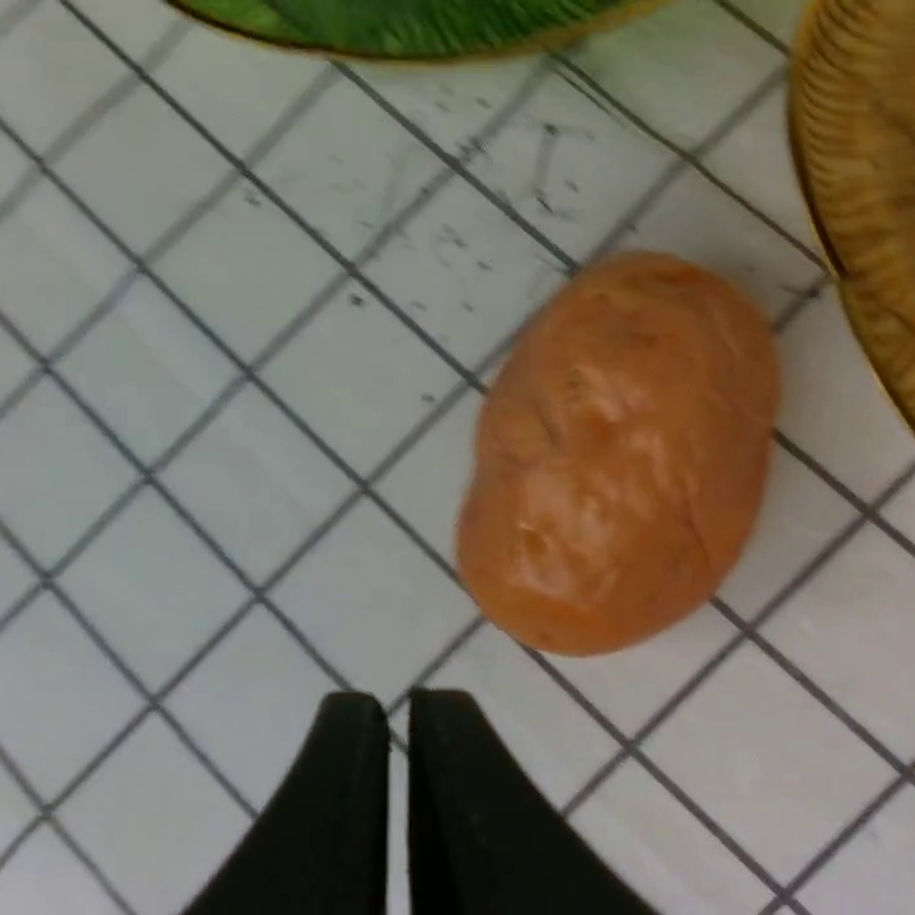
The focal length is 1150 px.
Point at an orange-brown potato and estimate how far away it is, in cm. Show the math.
Pixel: (622, 453)
Endpoints: (581, 656), (661, 253)
Apparent span = √((661 − 581)² + (656 − 253)²) = 411 px
Actual span ≈ 9.1 cm
Distance = focal length × actual span / apparent span = 1150 × 9.1 / 411 = 25.5 cm
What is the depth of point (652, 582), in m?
0.241
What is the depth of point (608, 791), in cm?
28.0
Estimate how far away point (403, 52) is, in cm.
29.6
